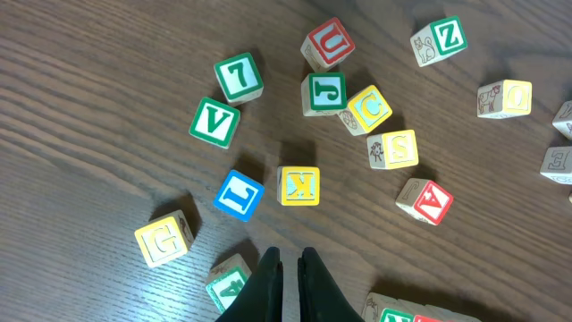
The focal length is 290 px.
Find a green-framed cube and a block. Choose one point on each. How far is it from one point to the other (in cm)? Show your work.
Green-framed cube: pixel (217, 116), depth ≈ 21.7 cm
Block: pixel (165, 240), depth ≈ 21.1 cm
Gap across the image ≈ 9.8 cm
Depth gap = 21.7 - 21.1 = 0.6 cm
Distance = √(gap across the image² + depth gap²) = √(9.8² + 0.6²) = 9.8 cm
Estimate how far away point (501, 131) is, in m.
0.290
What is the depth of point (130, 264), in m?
0.236
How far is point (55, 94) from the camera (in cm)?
22.7
